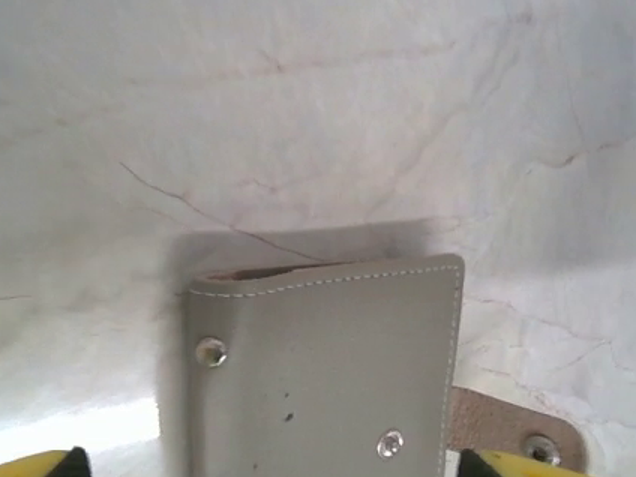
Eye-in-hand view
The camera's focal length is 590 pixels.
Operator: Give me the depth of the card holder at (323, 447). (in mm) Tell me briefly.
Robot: Around 150 millimetres.
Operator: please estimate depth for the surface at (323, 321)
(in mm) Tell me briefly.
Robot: Its depth is about 144 millimetres.
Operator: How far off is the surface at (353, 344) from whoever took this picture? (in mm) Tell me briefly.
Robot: 150 millimetres, roughly.
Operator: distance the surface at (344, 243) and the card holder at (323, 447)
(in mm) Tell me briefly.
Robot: Looks like 54 millimetres.
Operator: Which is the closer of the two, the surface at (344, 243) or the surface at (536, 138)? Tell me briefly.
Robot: It's the surface at (344, 243).
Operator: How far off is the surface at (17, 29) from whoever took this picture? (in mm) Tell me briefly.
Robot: I'd estimate 107 millimetres.
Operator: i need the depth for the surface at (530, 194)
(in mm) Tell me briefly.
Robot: Around 209 millimetres.
